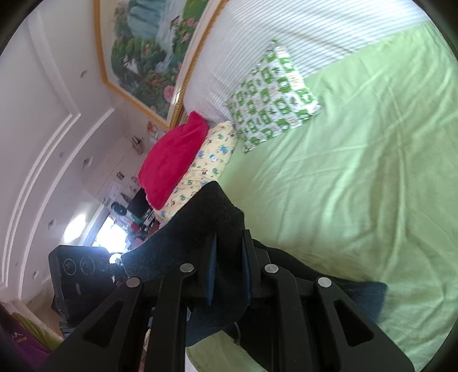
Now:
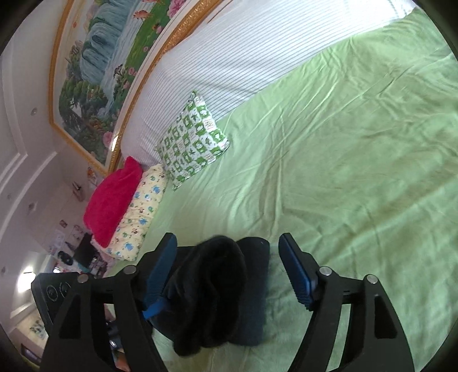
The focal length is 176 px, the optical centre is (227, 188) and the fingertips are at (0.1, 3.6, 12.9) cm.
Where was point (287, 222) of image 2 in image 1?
[411, 257]
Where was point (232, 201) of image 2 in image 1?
[329, 188]
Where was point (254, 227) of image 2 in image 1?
[360, 243]
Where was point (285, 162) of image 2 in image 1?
[408, 156]
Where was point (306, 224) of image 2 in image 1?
[433, 274]
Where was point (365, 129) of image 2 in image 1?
out of view
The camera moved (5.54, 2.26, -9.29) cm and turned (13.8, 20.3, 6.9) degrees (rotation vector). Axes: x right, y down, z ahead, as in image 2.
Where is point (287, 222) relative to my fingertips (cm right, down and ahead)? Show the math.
In image 1: (411, 257)
Lens distortion: too large to triangulate
Depth ≈ 20.3 cm
Right of the camera ≈ 7.3 cm
Down from the camera ≈ 4.1 cm
From the fingertips = (right, down, depth) - fingertips = (7.3, 4.1, 20.3) - (0.1, 3.6, 12.9) = (7.2, 0.5, 7.4) cm
If I closed now, would that point be between the fingertips? no
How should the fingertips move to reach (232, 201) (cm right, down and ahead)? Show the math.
In image 1: (329, 188)
Lens distortion: too large to triangulate
Depth ≈ 35.9 cm
Right of the camera ≈ 1.0 cm
Down from the camera ≈ 2.5 cm
From the fingertips = (right, down, depth) - fingertips = (1.0, 2.5, 35.9) - (0.1, 3.6, 12.9) = (0.9, -1.1, 23.0) cm
If I closed now, would that point be between the fingertips? no
